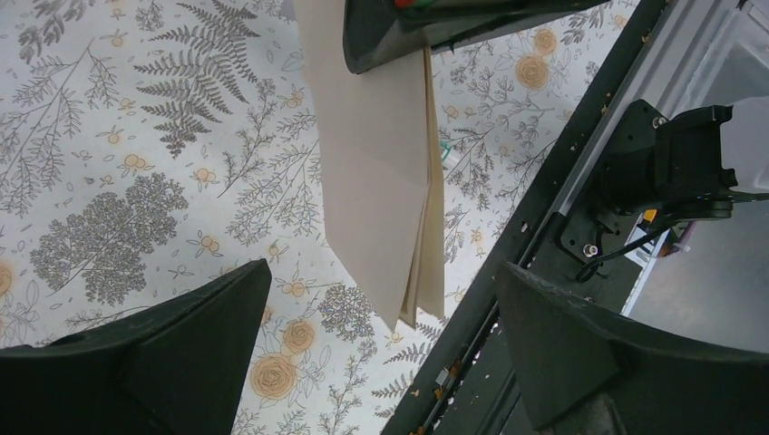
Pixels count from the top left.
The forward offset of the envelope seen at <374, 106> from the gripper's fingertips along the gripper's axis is 4.7 cm.
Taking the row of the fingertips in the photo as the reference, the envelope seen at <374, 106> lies above it.
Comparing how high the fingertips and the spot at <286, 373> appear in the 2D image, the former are higher.
